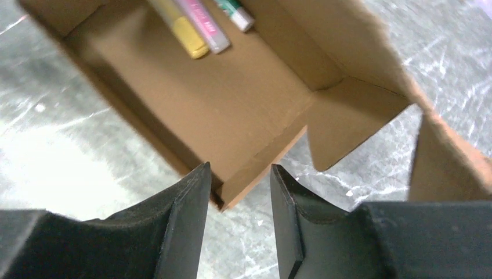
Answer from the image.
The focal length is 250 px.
In the photo, the box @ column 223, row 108 is found to the left of the gripper.
The gap between the jaw tips and the yellow highlighter @ column 180, row 25 is about 0.208 m.
Depth-wise, along the approach, the purple highlighter @ column 202, row 20 lies in front of the fingers by 0.206 m.
In this image, the depth of the box is roughly 0.299 m.
The green-and-white glue stick lies roughly 0.218 m from the fingertips.
